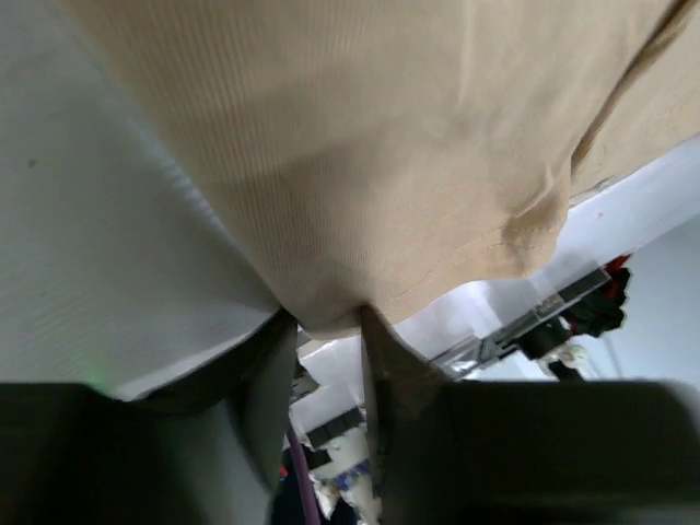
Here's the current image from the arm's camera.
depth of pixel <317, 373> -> 25.1 centimeters
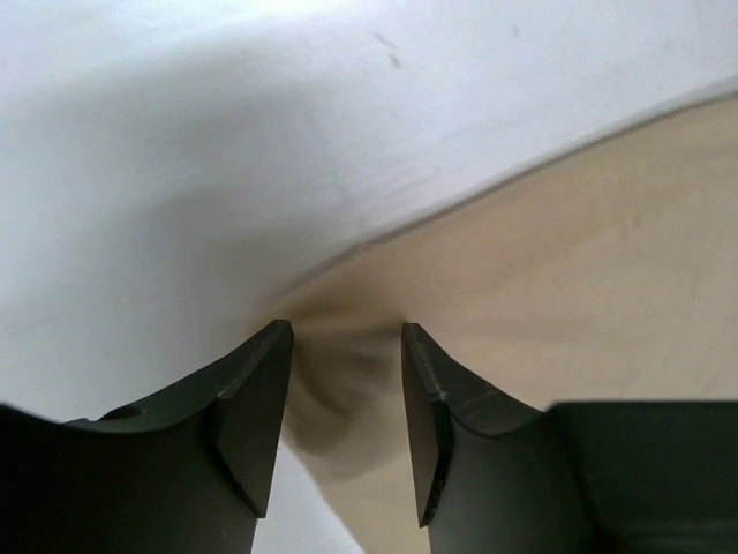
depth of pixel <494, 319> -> 19.9 centimeters
